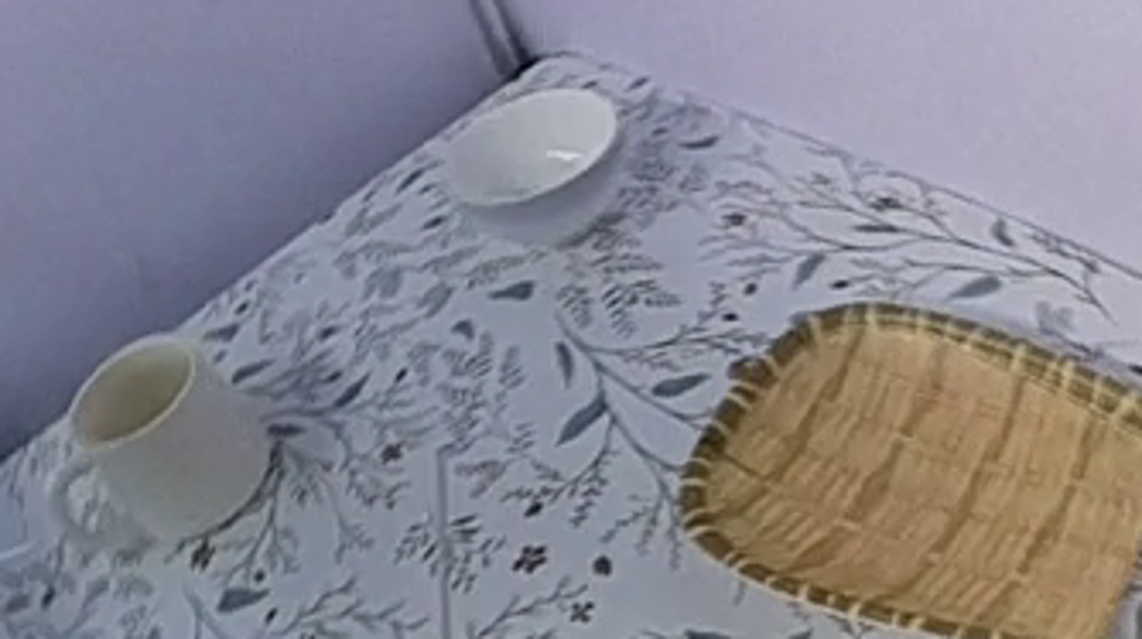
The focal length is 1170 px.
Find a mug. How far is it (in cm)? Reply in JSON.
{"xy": [176, 445], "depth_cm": 64.1}
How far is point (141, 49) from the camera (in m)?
0.82
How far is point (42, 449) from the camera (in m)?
0.82
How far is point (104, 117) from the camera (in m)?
0.83
